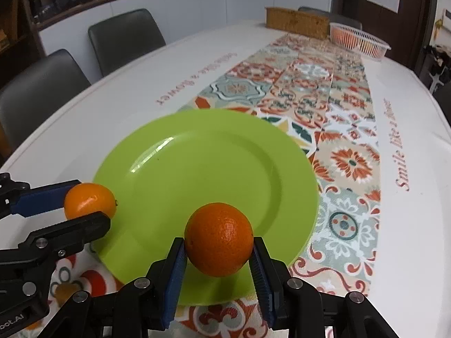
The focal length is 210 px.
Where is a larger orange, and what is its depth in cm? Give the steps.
Pixel: (217, 233)
Edge pixels: (184, 239), (253, 239)
Apparent span = 253 - 184 = 69 px
Physical span ≈ 3.6 cm
Distance = focal length · physical span / apparent span = 210 · 3.6 / 69 = 11.0 cm
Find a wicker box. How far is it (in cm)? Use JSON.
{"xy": [300, 22], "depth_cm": 60.6}
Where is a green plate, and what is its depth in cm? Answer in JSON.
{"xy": [184, 161], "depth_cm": 22.6}
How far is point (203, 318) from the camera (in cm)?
13.6
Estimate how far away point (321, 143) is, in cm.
24.4
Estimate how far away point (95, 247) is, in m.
0.152
